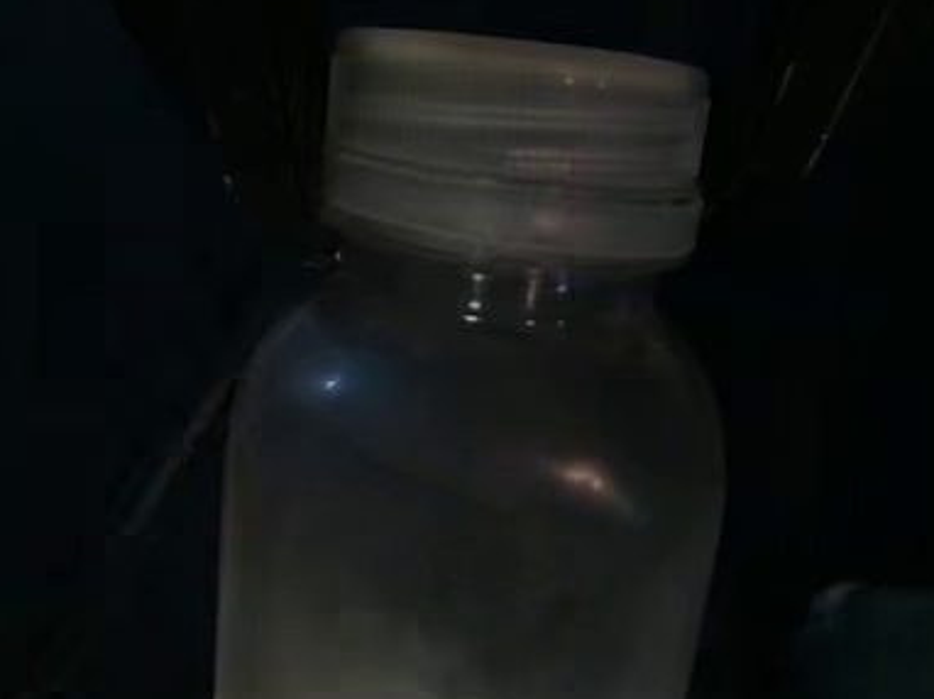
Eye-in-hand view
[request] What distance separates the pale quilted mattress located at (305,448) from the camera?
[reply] Not found.
[request] At which pixel can you see a pale screw cap, and how far away, in inches?
[reply] (517,147), 3.2 inches
